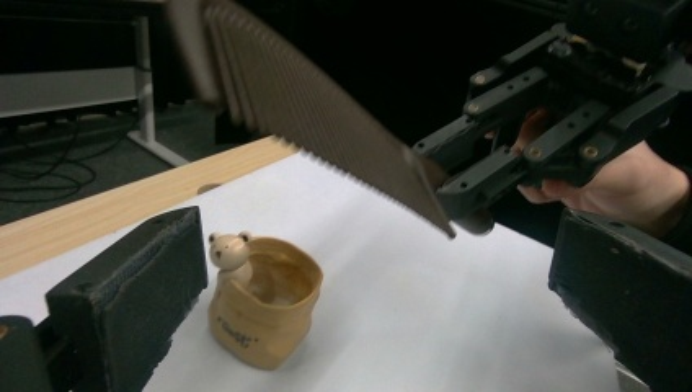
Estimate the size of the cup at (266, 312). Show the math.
Real size ≈ 10.3 cm
Opposite edges: (266, 237), (266, 369)
Size in the image = 369 − 237 = 132 px
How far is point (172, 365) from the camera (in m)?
0.27
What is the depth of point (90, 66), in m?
1.48
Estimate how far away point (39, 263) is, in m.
0.31
